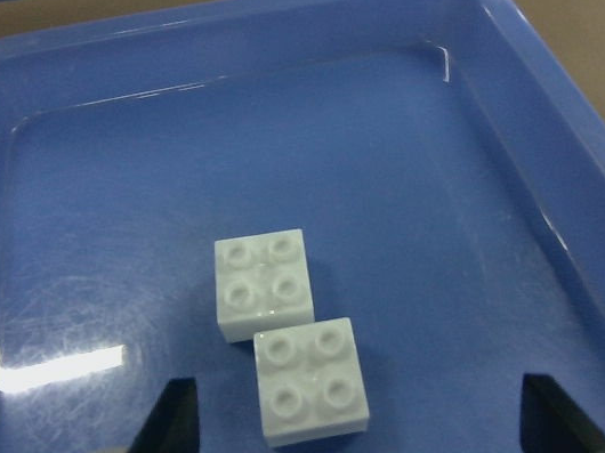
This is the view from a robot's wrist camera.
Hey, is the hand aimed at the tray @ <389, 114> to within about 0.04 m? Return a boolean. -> False
